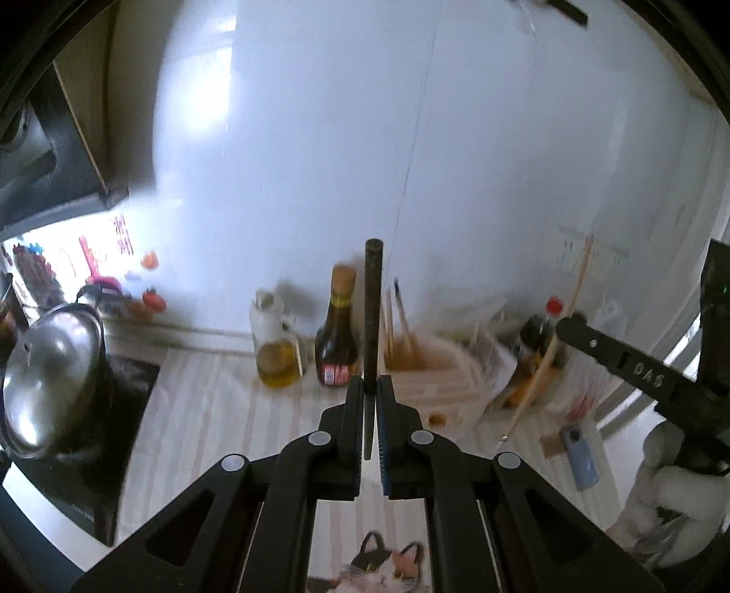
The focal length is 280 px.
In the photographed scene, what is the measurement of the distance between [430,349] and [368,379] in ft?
0.773

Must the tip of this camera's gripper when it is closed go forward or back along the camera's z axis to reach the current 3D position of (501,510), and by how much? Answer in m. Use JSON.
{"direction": "back", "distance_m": 0.079}

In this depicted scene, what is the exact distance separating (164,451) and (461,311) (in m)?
0.583

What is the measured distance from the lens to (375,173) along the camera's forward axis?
31.8 cm

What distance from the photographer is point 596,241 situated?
379 mm

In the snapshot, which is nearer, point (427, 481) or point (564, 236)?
point (427, 481)

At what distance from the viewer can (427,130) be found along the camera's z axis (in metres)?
0.279

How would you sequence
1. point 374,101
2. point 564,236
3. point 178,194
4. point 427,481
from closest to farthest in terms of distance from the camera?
point 427,481 → point 374,101 → point 178,194 → point 564,236

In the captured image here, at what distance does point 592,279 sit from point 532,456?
14.92 inches

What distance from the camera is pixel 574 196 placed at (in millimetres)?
326

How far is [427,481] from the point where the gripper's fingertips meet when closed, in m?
0.069

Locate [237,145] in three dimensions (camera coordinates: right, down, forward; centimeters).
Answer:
(-16.1, -20.2, 27.6)

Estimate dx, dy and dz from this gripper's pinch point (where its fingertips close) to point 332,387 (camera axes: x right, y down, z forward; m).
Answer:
(-0.064, 0.108, 0.363)

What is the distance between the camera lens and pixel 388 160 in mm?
306

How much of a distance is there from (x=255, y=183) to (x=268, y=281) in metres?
0.162

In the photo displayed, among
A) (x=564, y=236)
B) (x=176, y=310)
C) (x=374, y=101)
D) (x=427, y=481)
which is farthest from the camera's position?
(x=176, y=310)

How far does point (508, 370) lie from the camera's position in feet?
1.177

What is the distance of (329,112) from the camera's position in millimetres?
262

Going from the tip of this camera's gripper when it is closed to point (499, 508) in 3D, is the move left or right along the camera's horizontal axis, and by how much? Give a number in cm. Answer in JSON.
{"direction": "right", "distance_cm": 3.5}

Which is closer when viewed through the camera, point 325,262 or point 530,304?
point 325,262

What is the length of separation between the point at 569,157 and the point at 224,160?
479 mm

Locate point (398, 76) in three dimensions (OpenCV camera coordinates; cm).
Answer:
(3.5, -26.1, 23.3)

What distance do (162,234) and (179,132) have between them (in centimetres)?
17.0

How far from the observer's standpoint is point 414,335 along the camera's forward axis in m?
0.346

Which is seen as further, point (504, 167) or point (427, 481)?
point (504, 167)

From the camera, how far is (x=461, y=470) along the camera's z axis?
0.061 metres

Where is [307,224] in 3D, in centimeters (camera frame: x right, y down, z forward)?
(-8.2, -11.5, 36.3)
